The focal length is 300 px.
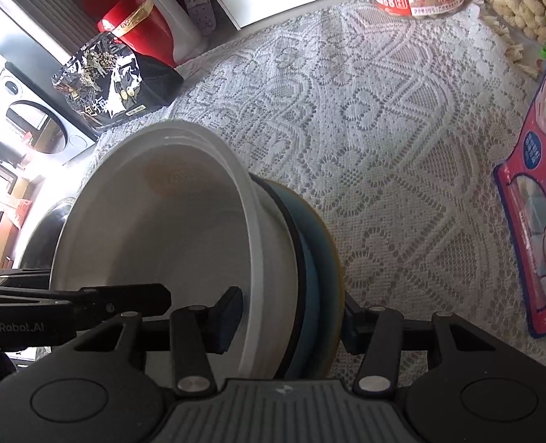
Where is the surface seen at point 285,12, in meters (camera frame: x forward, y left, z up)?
(1.294, -0.055, 1.060)

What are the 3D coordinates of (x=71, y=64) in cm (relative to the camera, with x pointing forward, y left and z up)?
(36.5, 32.7, 25.1)

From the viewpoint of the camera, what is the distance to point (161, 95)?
0.410m

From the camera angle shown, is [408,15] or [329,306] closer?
[329,306]

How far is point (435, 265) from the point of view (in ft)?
0.557

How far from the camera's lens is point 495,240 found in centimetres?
15.6

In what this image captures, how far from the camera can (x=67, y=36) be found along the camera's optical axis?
3.195 feet

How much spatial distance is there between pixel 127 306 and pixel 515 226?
0.228m

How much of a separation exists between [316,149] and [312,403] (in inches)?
8.84

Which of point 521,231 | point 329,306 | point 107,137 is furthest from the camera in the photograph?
point 107,137

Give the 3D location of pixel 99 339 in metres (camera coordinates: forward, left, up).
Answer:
(0.072, 0.049, -0.033)

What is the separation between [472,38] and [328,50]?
16.5 centimetres

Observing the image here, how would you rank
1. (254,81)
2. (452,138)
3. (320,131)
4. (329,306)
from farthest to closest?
(254,81)
(320,131)
(452,138)
(329,306)

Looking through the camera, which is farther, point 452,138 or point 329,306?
point 452,138

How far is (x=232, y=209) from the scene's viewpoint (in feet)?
0.492

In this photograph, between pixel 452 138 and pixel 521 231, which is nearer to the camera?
pixel 521 231

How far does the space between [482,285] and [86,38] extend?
1.646m

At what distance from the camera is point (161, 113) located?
0.432 metres

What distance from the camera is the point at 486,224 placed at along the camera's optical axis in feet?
0.534

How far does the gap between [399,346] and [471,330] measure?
0.024 m

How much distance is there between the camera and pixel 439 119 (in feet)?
0.678

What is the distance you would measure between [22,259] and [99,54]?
31.1 centimetres

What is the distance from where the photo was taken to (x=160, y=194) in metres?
0.153
